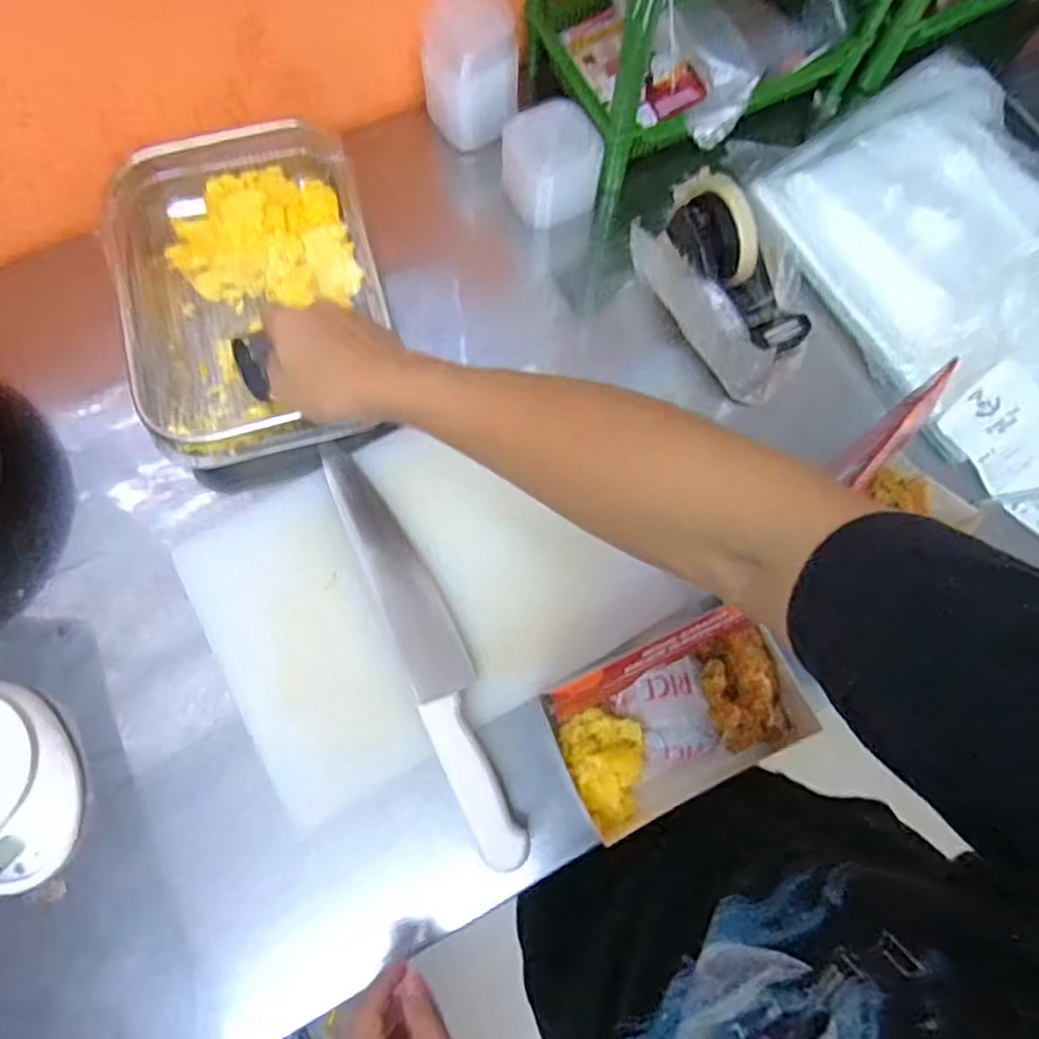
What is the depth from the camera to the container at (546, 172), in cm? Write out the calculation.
Edges: (552, 99), (552, 227)
Actual size across the line of sight ≈ 12.2 cm
Apparent size = 227 - 99 = 128 px
Focal length ≈ 680 px
Depth = focal length * actual size / apparent size = 680 * 12.2 / 128 = 64.8 cm
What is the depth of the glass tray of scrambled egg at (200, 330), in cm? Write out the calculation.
Edges: (204, 134), (277, 454)
Actual size across the line of sight ≈ 28.3 cm
Apparent size = sqrt((277 - 204)^2 + (454 - 134)^2) = 328 px
Depth = focal length * actual size / apparent size = 680 * 28.3 / 328 = 58.7 cm
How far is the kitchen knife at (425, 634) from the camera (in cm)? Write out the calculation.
Edges: (340, 446), (516, 870)
Actual size across the line of sight ≈ 35.8 cm
Apparent size = sqrt((516 - 340)^2 + (870 - 446)^2) = 459 px
Depth = focal length * actual size / apparent size = 680 * 35.8 / 459 = 53.0 cm
